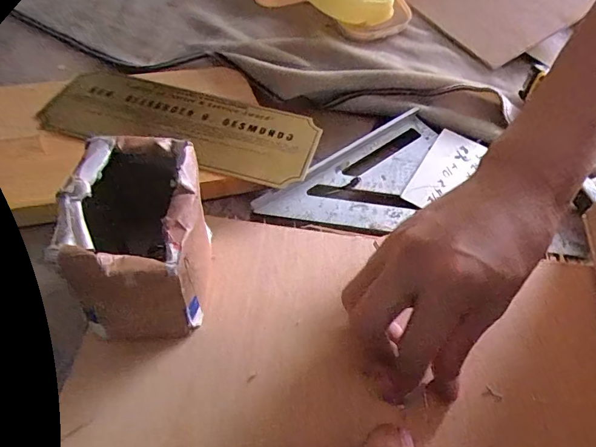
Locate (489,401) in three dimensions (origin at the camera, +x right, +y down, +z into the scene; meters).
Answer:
(0.113, 0.105, 0.261)

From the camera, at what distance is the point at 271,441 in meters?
0.239

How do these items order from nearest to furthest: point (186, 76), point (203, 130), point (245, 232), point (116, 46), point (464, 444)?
point (464, 444)
point (245, 232)
point (203, 130)
point (186, 76)
point (116, 46)

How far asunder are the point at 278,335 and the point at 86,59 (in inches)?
14.28

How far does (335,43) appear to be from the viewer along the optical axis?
480mm

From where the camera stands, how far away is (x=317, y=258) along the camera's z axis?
31.3cm

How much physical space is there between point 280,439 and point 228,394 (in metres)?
0.039

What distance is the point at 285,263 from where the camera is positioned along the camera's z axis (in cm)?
31.0

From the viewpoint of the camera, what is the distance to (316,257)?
1.031 ft

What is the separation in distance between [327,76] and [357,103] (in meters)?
0.039

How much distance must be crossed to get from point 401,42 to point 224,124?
25.1cm

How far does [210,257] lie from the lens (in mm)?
306

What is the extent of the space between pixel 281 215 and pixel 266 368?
117mm

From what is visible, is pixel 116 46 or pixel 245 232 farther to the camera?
pixel 116 46

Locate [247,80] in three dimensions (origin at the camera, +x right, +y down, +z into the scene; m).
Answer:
(-0.047, -0.132, 0.408)

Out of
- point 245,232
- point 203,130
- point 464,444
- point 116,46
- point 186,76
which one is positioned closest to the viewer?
point 464,444

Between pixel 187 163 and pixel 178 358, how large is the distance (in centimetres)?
11.6

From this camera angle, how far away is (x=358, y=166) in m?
0.373

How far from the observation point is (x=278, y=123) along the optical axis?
37.2 centimetres

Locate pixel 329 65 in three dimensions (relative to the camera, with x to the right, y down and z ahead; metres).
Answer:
(0.034, -0.168, 0.470)

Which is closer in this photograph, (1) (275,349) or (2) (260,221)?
(1) (275,349)

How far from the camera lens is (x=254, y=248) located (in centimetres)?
31.6

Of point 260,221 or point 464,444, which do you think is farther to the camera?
point 260,221
